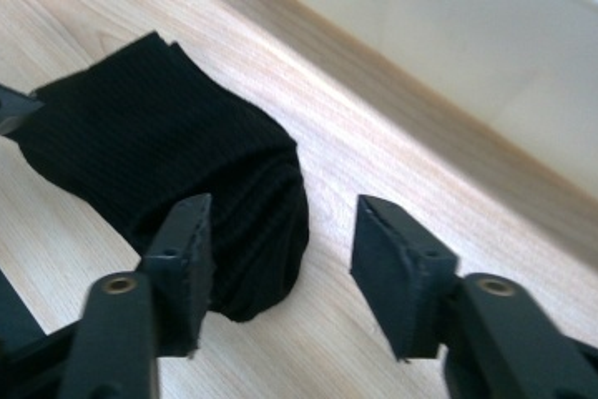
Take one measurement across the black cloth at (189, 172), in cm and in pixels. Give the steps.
True size ≈ 14.1 cm
Edge pixels: (68, 77), (299, 259)
Size in the image = √((299 − 68)² + (259 − 77)²) = 294 px
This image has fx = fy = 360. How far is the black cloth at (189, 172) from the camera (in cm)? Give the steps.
Depth = focal length × true size / size in the image = 360 × 14.1 / 294 = 17.3 cm
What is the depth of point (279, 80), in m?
0.18
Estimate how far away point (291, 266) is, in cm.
15.2
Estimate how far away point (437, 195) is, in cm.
15.2
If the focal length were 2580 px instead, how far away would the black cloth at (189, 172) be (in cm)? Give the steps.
Depth = focal length × true size / size in the image = 2580 × 14.1 / 294 = 123.7 cm
